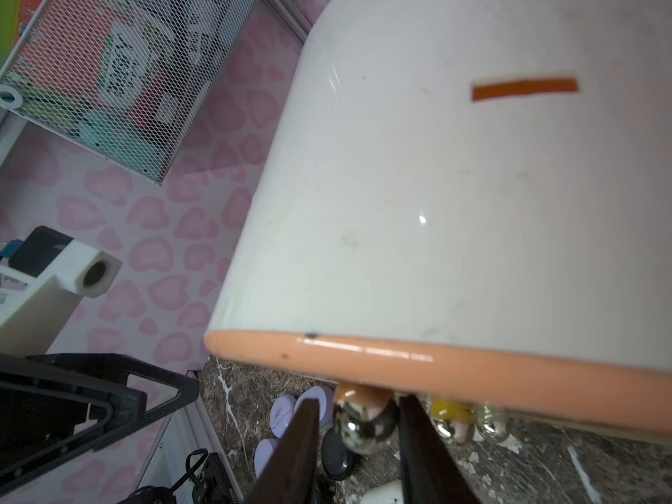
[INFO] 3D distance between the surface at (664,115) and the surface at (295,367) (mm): 94
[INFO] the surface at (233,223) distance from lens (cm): 64.4
